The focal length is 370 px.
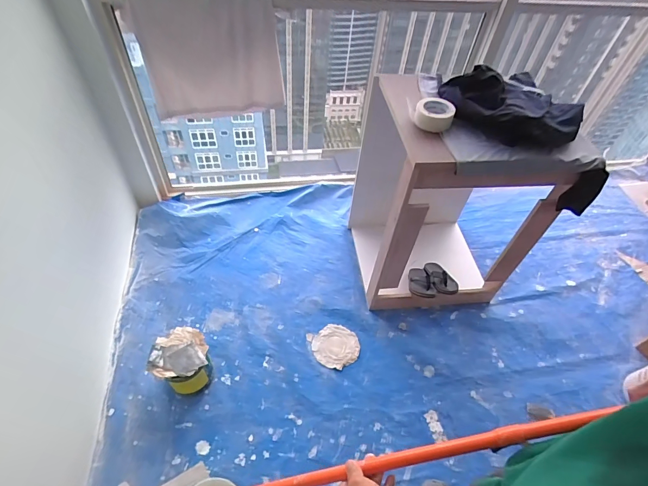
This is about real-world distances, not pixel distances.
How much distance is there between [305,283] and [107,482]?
0.967 meters

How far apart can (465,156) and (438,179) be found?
96mm

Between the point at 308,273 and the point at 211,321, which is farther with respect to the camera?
the point at 308,273

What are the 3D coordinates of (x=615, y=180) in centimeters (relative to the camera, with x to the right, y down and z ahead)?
(184.8, -39.8, 232.7)

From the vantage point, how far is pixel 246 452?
3.932 ft

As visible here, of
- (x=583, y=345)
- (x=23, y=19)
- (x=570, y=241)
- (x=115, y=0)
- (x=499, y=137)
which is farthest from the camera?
(x=570, y=241)

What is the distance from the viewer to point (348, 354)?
1419 millimetres

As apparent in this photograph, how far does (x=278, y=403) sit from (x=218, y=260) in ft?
2.323

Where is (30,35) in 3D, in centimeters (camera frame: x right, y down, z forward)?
(-91.8, -64.8, 118.0)

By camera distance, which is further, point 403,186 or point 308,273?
point 308,273

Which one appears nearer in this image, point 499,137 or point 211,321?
point 499,137

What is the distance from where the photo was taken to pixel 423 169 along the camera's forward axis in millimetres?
1014

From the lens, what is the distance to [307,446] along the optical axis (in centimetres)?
121.3

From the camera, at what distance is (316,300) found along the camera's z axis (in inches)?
62.73

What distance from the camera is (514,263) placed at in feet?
4.682

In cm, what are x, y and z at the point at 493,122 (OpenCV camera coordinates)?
(47.0, -33.2, 102.5)

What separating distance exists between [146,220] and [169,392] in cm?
83.7

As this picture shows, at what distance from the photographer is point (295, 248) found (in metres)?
1.767

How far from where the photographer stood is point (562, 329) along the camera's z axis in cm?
154.9

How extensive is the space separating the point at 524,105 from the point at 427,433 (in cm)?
109.5

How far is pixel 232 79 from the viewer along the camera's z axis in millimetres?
1533

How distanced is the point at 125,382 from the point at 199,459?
1.300ft

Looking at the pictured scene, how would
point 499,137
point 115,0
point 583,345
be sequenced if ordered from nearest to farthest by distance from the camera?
point 499,137 → point 115,0 → point 583,345
